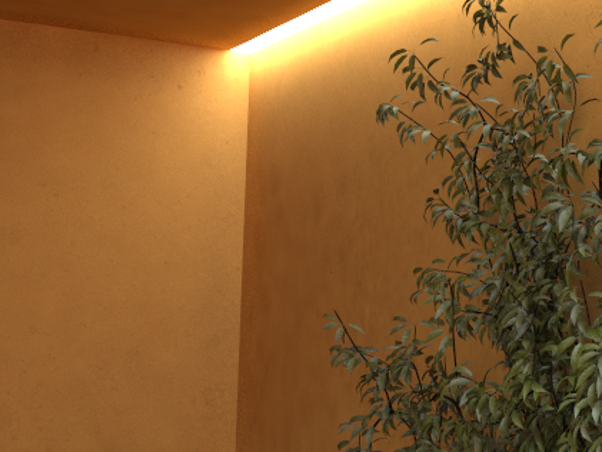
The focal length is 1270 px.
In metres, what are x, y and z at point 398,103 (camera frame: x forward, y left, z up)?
(5.67, -0.43, 0.54)

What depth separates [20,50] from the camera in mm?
7101

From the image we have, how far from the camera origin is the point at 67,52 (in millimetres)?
7192

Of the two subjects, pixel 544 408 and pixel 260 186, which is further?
pixel 260 186

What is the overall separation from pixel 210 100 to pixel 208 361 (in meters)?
1.50

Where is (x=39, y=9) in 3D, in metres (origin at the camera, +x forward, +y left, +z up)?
(6.76, 1.31, 1.09)

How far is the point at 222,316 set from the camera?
745 cm

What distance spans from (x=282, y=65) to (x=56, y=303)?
180cm

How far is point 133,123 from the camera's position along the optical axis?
288 inches

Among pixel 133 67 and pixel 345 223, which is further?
pixel 133 67

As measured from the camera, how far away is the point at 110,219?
23.8 feet

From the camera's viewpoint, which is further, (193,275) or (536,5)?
(193,275)

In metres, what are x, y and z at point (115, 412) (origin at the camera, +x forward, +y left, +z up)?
(7.20, 1.04, -1.05)

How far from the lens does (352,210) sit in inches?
239

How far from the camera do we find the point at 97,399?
282 inches

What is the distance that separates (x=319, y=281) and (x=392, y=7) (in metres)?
1.43

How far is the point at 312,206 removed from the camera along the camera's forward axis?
6.54 meters

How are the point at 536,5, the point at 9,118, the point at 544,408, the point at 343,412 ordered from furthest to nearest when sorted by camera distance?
the point at 9,118
the point at 343,412
the point at 536,5
the point at 544,408

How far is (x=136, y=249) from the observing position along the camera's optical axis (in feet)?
23.9

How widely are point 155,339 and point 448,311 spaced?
3.58 metres

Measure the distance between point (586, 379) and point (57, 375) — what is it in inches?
166

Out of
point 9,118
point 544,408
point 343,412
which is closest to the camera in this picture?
point 544,408

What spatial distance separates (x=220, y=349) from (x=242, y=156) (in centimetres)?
113
